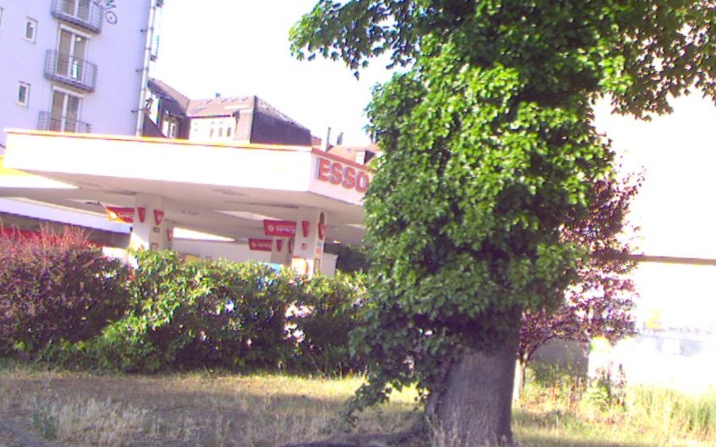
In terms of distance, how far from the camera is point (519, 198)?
18.6ft

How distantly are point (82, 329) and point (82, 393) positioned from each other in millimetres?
2230

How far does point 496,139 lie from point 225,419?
3.60 metres

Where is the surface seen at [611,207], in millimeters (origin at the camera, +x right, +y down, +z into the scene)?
(3467, -194, 12297)

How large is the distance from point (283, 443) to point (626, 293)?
726 cm

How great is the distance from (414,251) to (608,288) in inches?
307

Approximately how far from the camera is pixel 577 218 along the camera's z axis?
602 cm

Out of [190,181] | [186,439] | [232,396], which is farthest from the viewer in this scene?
[190,181]

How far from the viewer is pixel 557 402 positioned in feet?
40.2

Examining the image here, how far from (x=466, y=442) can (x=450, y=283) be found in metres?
1.13

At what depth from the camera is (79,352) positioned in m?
10.6

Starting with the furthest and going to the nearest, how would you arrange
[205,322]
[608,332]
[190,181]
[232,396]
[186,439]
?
[190,181] > [608,332] > [205,322] > [232,396] > [186,439]

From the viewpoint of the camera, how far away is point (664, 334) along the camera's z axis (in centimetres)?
2470

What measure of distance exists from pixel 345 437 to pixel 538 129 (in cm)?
243

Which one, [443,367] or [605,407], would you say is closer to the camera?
[443,367]

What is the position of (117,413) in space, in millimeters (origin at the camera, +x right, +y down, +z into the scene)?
(-2066, 1565, 7520)

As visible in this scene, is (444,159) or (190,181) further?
(190,181)

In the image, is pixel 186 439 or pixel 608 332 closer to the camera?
pixel 186 439

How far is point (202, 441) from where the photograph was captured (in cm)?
669

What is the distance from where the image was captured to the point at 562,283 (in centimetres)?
599

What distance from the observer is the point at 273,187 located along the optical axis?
784 inches

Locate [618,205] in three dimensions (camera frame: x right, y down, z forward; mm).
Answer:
(3579, -229, 12397)

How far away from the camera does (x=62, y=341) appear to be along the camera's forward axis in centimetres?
1062
